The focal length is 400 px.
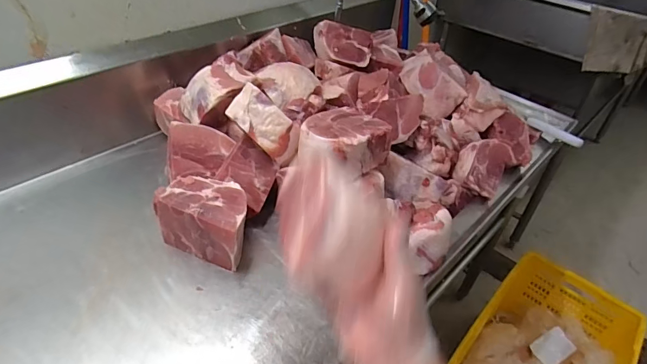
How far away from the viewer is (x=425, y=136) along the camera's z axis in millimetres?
784

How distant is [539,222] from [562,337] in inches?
27.90

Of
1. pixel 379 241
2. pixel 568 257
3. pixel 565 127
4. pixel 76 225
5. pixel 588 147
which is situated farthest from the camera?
pixel 588 147

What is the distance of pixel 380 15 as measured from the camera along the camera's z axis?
131.7cm

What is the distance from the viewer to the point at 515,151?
2.905ft

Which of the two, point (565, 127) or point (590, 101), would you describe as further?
point (590, 101)

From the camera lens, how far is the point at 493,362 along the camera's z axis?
1.25 metres

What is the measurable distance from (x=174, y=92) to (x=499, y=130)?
721 millimetres

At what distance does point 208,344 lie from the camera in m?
0.56

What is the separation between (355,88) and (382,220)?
59.4 cm

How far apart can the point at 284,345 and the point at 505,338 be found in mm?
990

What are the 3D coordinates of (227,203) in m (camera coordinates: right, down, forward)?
(-0.152, 0.034, 0.624)

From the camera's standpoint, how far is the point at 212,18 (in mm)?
912

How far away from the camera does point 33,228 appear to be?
2.246 feet

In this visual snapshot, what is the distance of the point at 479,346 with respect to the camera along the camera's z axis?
4.221 feet

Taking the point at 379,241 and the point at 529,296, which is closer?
the point at 379,241

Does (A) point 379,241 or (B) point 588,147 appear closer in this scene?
(A) point 379,241

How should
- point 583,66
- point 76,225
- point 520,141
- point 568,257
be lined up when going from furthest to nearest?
point 568,257 > point 583,66 > point 520,141 > point 76,225

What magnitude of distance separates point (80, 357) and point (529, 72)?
2292 millimetres

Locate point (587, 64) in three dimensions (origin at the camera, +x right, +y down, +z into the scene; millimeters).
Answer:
(833, -370, 1249)

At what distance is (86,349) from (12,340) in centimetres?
10.1

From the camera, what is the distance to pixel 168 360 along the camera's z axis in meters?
0.53

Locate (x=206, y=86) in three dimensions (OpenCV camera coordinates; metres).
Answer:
(-0.228, -0.186, 0.773)
